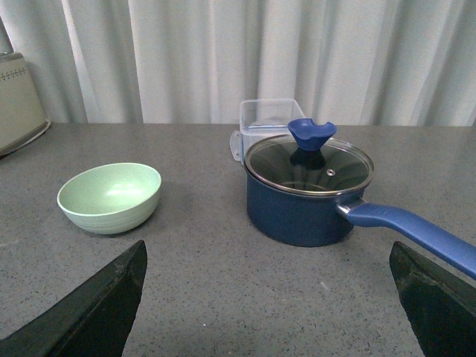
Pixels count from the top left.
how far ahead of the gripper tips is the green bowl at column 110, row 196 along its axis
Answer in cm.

31.0

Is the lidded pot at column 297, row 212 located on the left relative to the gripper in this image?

no

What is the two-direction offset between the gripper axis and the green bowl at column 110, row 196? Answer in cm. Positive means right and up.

-20.8, -18.1

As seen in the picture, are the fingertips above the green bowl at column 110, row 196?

no

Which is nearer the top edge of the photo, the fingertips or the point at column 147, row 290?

the fingertips

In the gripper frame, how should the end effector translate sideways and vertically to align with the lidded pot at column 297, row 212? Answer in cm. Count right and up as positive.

6.2, -13.8

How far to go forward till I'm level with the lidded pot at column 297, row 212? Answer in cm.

21.2

